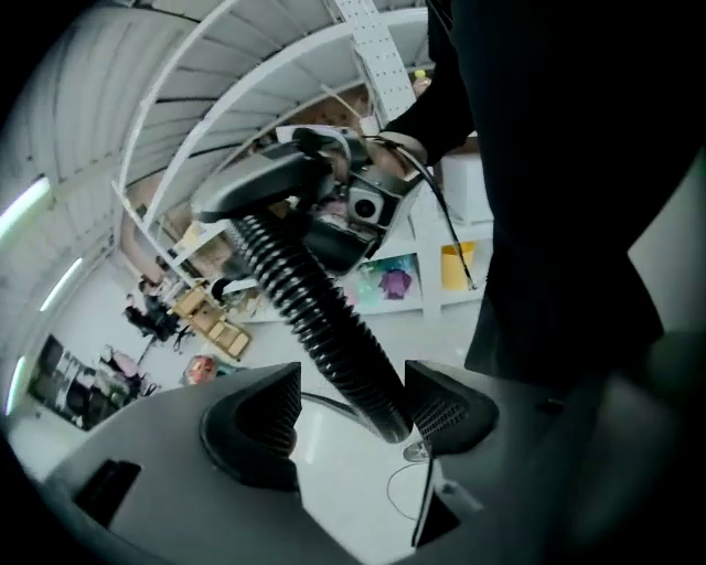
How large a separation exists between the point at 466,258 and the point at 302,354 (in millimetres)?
1280

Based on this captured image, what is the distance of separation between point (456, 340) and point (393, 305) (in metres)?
0.45

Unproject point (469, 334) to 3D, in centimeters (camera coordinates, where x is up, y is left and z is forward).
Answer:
(-32.4, -71.1, 89.0)

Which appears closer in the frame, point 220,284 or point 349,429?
point 349,429

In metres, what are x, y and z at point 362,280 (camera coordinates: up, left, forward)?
(0.009, -0.051, 1.004)

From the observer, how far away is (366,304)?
1.14 meters

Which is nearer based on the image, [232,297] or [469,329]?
[469,329]

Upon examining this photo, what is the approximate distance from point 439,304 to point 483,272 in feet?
1.32

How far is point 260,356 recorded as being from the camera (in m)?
1.34

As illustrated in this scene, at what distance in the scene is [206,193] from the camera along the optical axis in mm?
70

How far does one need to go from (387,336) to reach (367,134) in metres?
1.14

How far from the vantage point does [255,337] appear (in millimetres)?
1539

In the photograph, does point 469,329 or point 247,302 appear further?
point 247,302

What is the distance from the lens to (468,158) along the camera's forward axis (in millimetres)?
515

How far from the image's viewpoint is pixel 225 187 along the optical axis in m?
0.07

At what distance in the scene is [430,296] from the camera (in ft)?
3.04

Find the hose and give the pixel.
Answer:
[297,292]

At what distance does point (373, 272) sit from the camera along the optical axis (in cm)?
129.9
